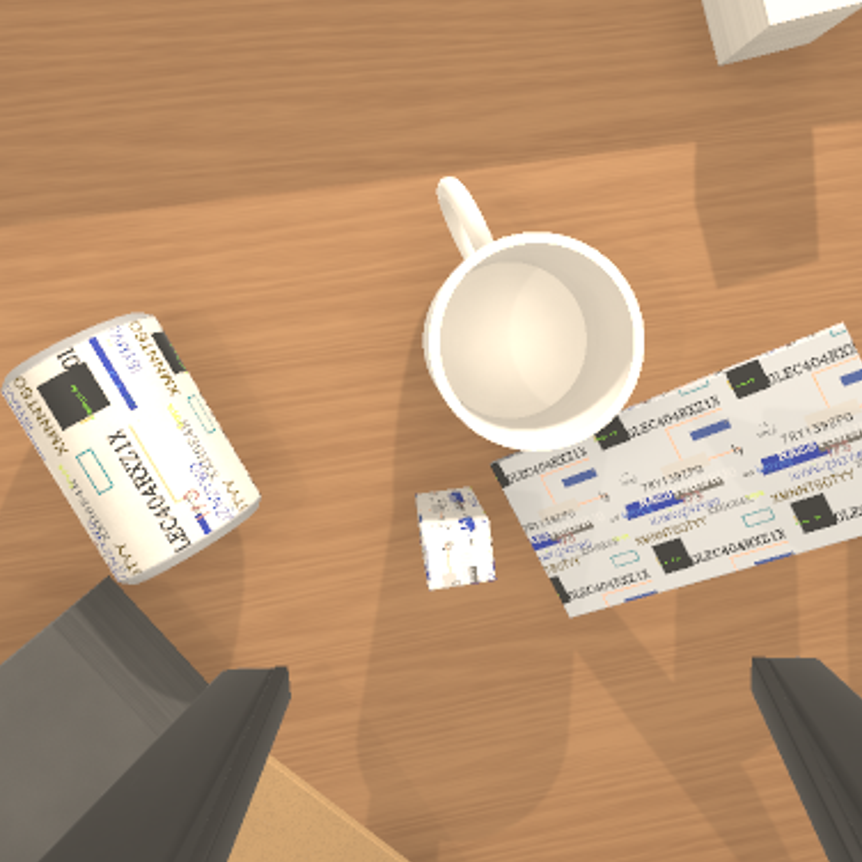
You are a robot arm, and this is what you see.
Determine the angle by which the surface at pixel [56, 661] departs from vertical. 90 deg
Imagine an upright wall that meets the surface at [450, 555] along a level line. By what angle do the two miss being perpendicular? 0 deg
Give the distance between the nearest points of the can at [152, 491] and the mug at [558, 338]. 10.2 centimeters
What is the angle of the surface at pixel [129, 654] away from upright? 0 deg
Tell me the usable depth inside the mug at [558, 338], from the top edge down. 8.4 centimeters
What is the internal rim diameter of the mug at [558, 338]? 8.8 centimeters
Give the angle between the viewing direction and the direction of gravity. 8 deg
